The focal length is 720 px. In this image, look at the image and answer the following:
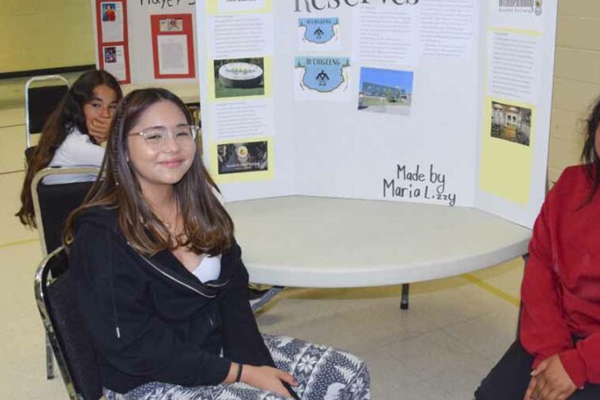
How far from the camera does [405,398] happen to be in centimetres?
250

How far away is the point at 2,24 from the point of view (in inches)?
428

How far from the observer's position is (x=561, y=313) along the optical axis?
1.78 m

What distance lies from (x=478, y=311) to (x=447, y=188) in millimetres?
1154

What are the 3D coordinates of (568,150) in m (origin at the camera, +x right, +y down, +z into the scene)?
(1.77, -0.33, 4.65)

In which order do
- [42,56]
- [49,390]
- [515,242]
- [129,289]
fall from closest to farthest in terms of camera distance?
1. [129,289]
2. [515,242]
3. [49,390]
4. [42,56]

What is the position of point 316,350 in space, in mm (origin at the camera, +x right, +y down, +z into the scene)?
(42, 367, 1781)

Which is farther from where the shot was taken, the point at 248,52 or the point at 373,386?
the point at 373,386

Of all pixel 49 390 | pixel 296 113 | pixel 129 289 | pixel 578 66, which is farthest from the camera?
pixel 578 66

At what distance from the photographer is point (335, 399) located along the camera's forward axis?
1.71 meters

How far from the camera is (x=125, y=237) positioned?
60.9 inches

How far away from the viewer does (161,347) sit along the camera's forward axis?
1.53 metres

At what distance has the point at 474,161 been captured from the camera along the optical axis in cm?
207

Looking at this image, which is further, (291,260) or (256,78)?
(256,78)

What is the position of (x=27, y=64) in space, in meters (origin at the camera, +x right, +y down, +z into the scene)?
(-4.19, -2.11, 11.21)

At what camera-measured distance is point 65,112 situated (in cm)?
276

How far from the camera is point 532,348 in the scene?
1723 millimetres

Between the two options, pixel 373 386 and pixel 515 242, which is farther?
pixel 373 386

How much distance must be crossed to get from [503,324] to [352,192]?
3.74ft

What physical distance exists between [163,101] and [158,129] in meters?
0.07

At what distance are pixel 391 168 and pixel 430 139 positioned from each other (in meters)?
0.16

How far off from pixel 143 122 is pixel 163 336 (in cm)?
47

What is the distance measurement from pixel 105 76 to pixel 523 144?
1.72m
